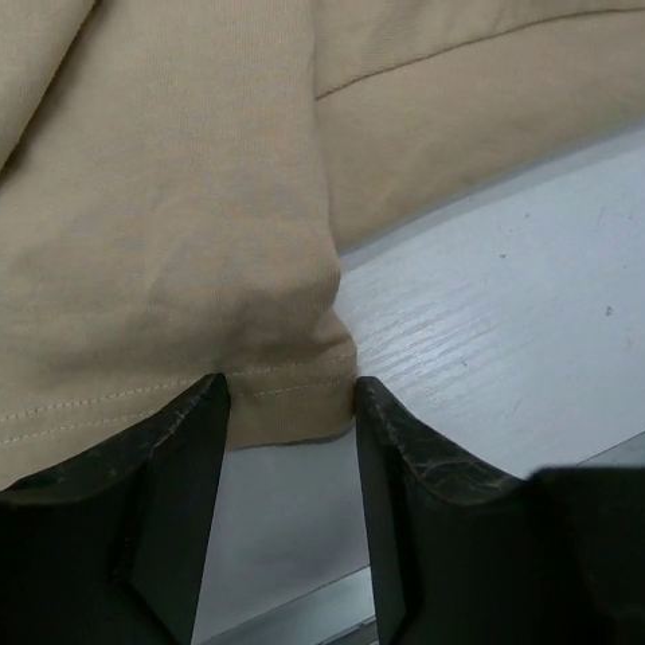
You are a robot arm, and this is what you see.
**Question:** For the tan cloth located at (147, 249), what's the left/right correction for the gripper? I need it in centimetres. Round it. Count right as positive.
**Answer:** -3

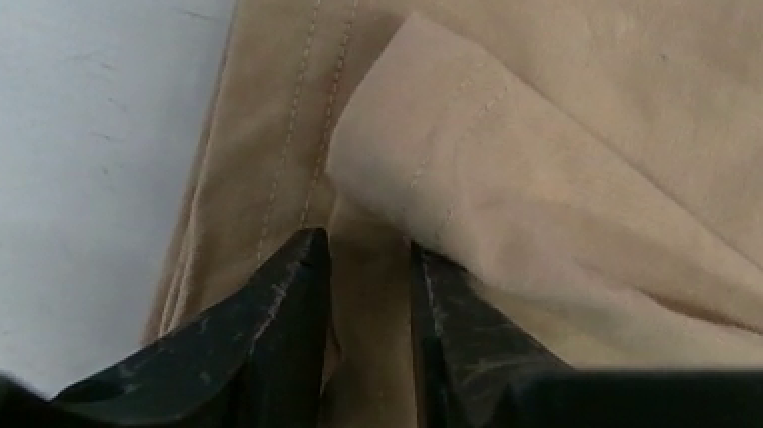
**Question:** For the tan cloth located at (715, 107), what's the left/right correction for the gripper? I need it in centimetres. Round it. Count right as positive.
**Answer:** +7

